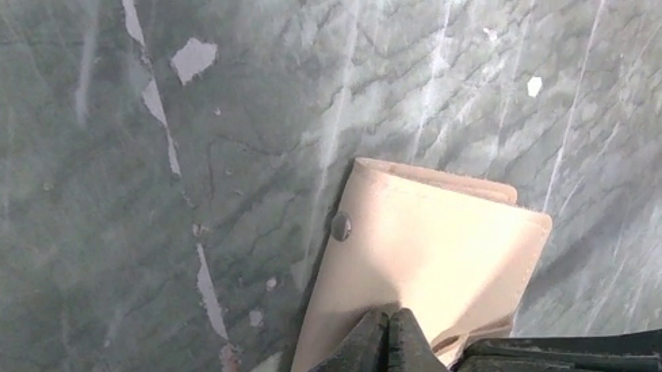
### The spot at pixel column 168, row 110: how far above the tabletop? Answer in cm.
roughly 0.0 centimetres

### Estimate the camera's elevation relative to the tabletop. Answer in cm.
roughly 10.7 centimetres

